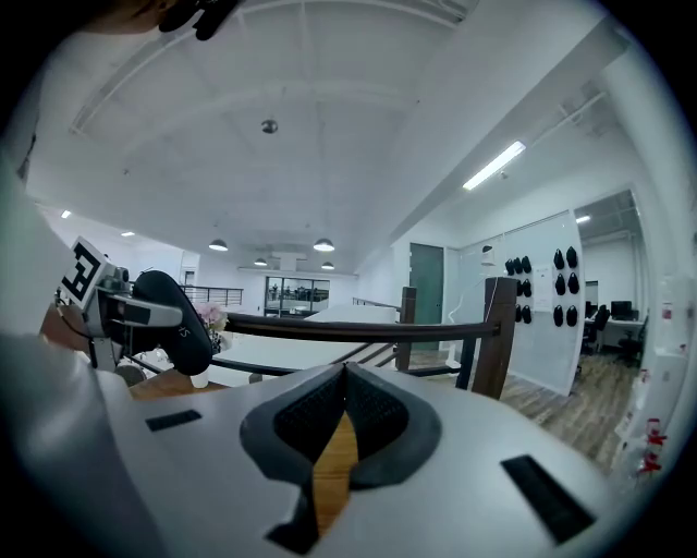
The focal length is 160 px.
Q: How far into the scene is point x=466, y=300, counting from the camera? A rough figure will do.
A: 10 ft
Q: Find the distance between point x=321, y=166 and the camera. A rough figure will do.
A: 9 ft
Q: How far off is point x=438, y=197 from whoever took this picture? A rough figure will do.
A: 5 ft
Q: Need to know the nearer one: point x=243, y=220 or point x=460, y=181.
A: point x=460, y=181
